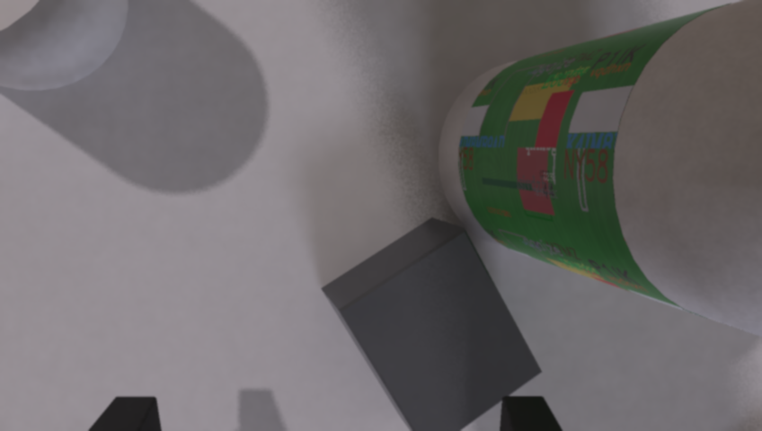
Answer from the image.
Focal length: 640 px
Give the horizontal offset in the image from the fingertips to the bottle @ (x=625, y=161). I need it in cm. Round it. right: 5 centimeters
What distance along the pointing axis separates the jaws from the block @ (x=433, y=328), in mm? 41 millimeters
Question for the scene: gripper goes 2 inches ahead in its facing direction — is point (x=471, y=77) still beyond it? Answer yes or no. yes
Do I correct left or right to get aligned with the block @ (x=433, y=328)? right
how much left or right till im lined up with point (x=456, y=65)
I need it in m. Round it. right: 0.03 meters
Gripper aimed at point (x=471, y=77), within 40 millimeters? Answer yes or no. no
